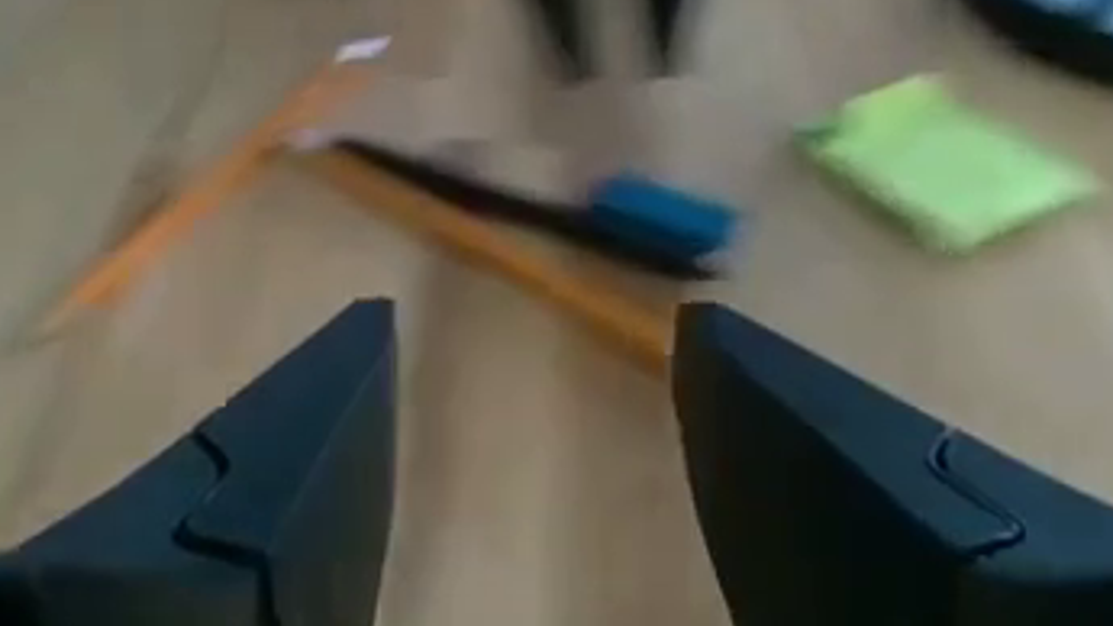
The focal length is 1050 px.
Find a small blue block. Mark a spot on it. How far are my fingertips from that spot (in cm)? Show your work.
Where the fingertips would meet: at (554, 340), depth ≈ 10.9 cm
Small blue block: at (659, 214), depth ≈ 35.3 cm
Ahead = object depth − fingertip depth = 35.3 − 10.9 = 24.4 cm
Right of the fingertips ≈ 5.9 cm
Down from the fingertips ≈ -0.1 cm
Distance = √(ahead² + right² + down²) = √(24.4² + 5.9² + (-0.1)²) = 25.1 cm
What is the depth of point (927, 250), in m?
0.35
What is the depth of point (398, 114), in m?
0.40
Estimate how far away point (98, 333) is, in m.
0.31
